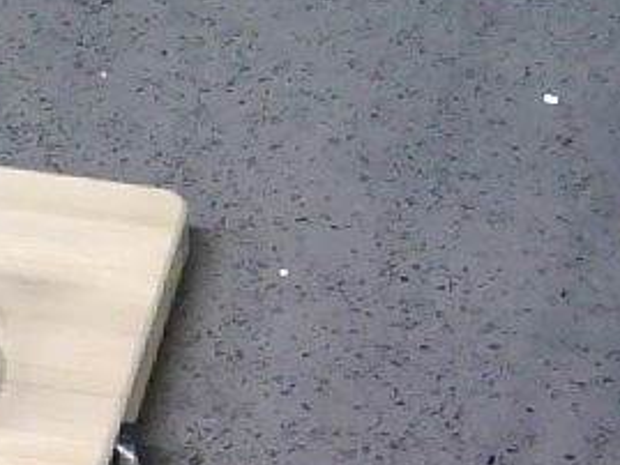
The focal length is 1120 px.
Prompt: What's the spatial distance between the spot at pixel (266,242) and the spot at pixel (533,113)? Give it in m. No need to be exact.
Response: 0.11 metres

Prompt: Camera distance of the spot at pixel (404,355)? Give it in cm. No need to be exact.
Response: 30 centimetres

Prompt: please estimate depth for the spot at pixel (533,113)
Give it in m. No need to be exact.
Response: 0.39 metres

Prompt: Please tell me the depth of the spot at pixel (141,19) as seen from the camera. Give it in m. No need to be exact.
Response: 0.42 metres

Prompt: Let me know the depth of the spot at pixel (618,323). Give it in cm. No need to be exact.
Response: 32 centimetres

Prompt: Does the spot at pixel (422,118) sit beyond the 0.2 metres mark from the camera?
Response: yes

